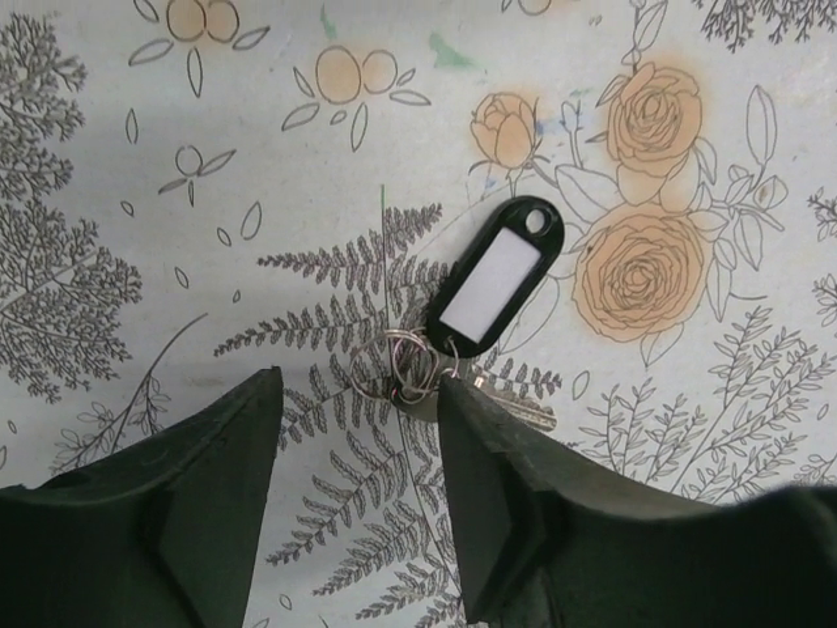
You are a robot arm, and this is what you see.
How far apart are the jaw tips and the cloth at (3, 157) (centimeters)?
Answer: 10.3cm
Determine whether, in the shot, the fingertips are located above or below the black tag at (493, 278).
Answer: below
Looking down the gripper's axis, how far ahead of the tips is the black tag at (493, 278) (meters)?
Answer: 0.026m
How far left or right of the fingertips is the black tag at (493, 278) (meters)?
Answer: 0.038m right
